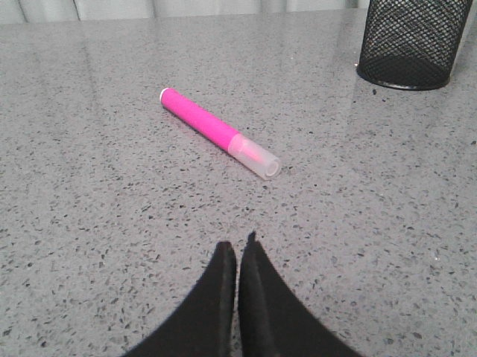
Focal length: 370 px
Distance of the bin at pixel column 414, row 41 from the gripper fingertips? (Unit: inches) About 10.7 in
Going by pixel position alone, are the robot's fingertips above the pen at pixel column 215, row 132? No
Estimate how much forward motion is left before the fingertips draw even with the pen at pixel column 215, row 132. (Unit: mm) About 141 mm
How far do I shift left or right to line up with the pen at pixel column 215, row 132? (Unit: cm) Left: 1.3 cm
